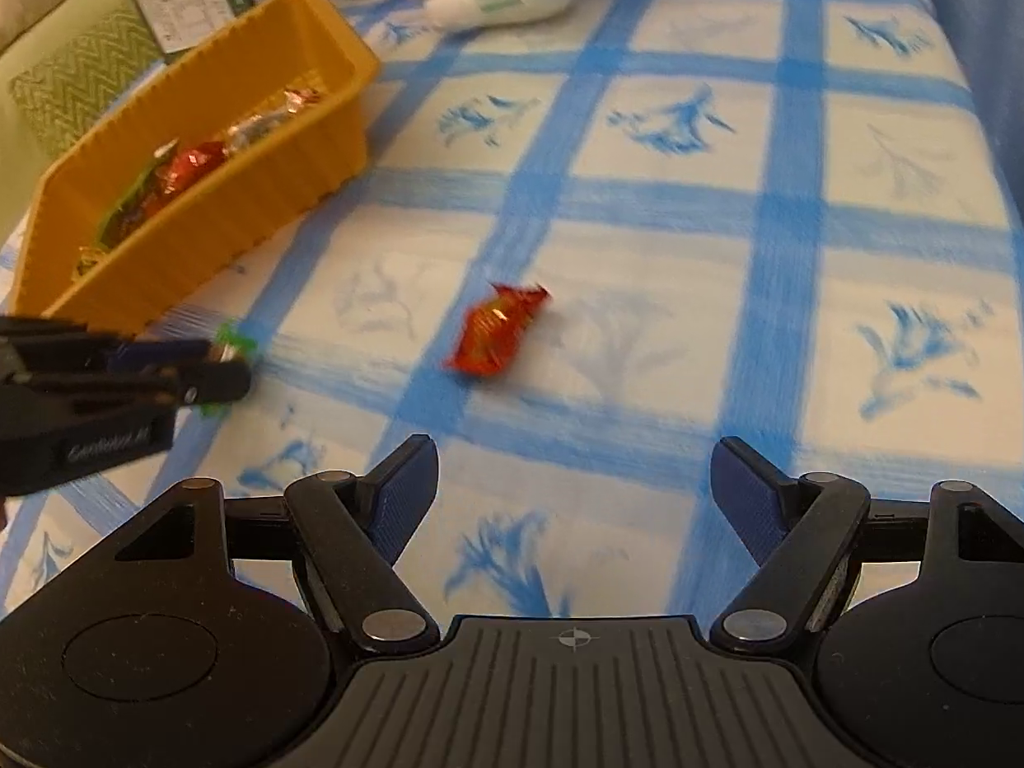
Query: Suppose the photo fades out column by column, beginning on the right. Is the orange tray at x=245, y=217 gone before the middle of the picture?
Result: No
Query: Were the orange tray at x=245, y=217 exchanged with an item placed at the very middle of the picture, in which direction, left or right, would the orange tray at x=245, y=217 be carried?
Result: Right
